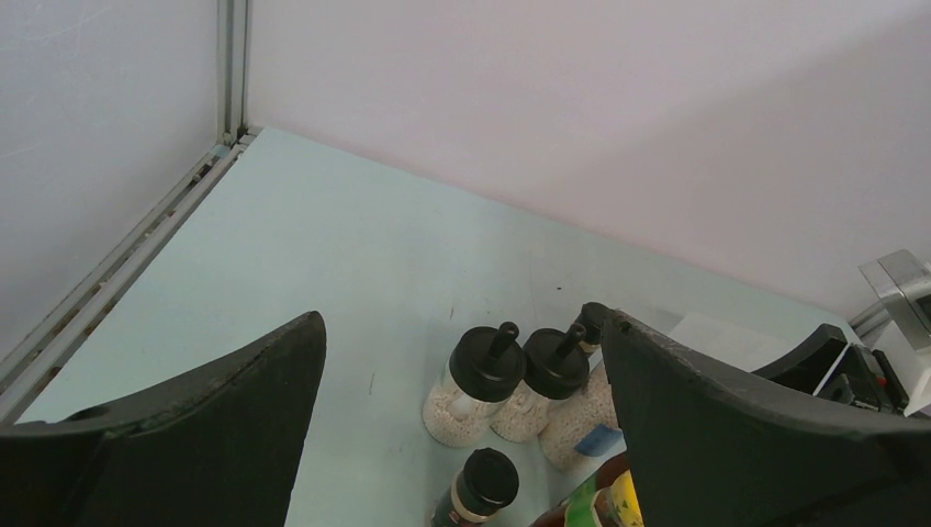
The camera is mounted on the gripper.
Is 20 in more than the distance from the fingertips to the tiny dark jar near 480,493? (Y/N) Y
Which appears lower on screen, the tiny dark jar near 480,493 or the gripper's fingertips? the tiny dark jar near 480,493
